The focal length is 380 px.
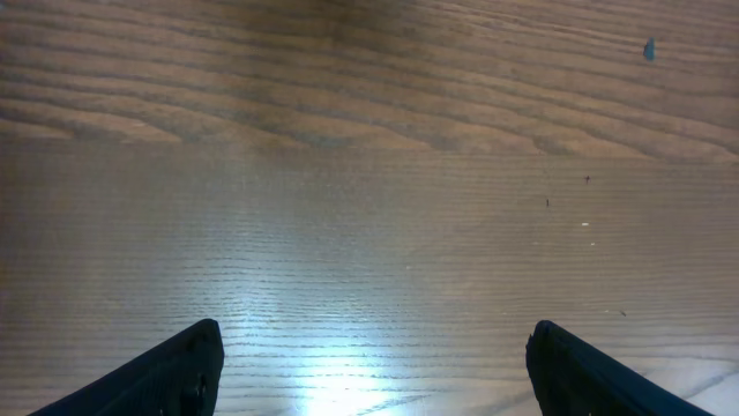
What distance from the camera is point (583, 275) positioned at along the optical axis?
0.30 meters

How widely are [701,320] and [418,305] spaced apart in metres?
0.26

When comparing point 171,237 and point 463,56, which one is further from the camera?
point 463,56

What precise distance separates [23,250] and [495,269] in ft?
1.00

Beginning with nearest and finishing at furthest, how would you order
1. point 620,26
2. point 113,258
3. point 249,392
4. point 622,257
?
point 113,258 → point 249,392 → point 620,26 → point 622,257

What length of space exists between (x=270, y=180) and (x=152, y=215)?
0.247ft

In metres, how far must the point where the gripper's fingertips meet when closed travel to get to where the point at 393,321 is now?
0.18

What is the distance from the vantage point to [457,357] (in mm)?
282

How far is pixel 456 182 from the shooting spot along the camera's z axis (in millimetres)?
268

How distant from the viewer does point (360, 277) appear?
0.26 metres

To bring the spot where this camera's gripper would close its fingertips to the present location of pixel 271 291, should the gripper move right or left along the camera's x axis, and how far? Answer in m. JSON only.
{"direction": "left", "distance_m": 0.067}

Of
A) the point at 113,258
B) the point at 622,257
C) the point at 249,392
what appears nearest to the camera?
the point at 113,258

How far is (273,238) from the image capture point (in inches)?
9.75

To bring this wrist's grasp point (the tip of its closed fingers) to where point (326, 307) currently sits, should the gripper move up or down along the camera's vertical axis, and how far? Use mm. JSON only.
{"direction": "down", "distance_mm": 35}

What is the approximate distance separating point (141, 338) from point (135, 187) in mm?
96

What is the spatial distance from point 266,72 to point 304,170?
0.217 feet

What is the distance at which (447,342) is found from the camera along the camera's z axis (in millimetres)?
279

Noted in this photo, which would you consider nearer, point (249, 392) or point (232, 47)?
point (232, 47)

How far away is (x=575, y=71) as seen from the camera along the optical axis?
0.28 meters

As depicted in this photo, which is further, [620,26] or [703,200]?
[703,200]

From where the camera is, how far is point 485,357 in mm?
287

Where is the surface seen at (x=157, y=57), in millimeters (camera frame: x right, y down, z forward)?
(-131, -91, 225)

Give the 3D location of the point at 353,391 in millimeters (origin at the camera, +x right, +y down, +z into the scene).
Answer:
(-14, 132, 269)

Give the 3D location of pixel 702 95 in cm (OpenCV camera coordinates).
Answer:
(26.6, -9.1, 30.0)

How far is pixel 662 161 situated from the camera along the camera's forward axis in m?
0.30

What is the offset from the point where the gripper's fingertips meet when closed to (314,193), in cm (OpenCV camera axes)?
(-3.8, -4.4, 15.5)

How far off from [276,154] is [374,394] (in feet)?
0.61
